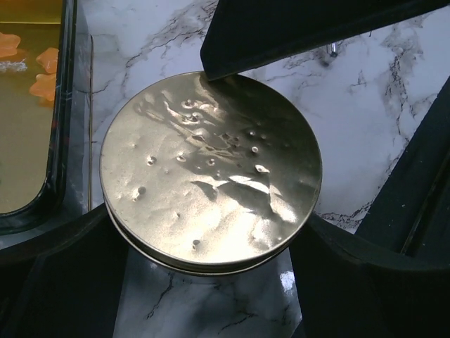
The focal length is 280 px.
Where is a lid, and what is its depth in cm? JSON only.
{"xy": [211, 165], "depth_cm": 9.9}
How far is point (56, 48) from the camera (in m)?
0.19
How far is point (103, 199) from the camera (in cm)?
15.5
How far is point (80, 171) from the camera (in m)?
0.14
